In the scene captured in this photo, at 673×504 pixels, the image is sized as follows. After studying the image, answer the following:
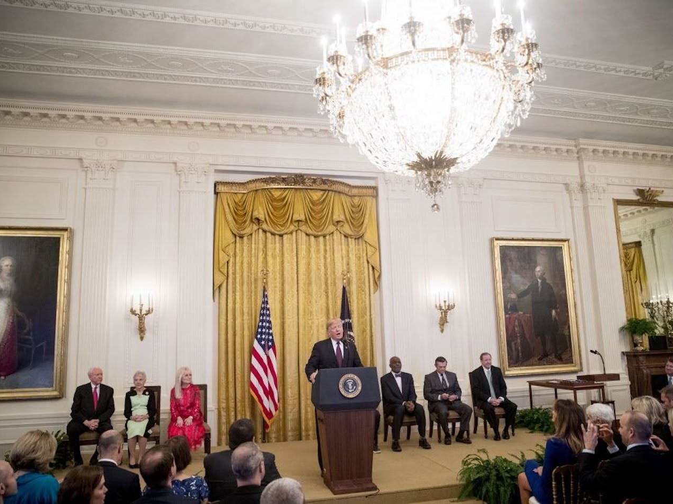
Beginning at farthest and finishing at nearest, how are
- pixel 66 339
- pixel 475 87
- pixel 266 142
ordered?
pixel 266 142, pixel 66 339, pixel 475 87

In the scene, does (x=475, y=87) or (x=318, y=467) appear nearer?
(x=475, y=87)

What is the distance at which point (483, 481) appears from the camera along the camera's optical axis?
17.2 feet

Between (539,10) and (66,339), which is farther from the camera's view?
(66,339)

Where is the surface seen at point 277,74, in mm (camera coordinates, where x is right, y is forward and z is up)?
(-863, 7661, 2586)

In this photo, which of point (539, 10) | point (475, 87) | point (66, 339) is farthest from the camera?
point (66, 339)

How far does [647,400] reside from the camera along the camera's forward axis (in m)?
4.11

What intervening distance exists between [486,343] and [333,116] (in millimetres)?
5717

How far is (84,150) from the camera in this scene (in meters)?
8.19

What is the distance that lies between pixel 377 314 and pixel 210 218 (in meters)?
3.24

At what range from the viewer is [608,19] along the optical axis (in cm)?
661

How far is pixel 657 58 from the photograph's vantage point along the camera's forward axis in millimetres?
7661

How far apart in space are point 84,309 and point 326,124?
4.86 metres

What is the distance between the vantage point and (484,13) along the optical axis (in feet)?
21.4

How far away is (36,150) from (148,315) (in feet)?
10.0

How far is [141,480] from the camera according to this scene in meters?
6.11

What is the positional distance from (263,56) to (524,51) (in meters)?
3.94

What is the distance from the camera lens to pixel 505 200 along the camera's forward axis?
9.97 m

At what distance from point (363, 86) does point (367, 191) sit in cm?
462

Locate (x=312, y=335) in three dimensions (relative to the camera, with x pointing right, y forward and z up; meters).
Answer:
(-0.39, 8.67, -1.37)

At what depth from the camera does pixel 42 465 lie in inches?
119

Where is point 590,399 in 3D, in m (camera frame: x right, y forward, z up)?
(4.57, 9.52, -2.65)

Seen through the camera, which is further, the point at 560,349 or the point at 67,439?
the point at 560,349
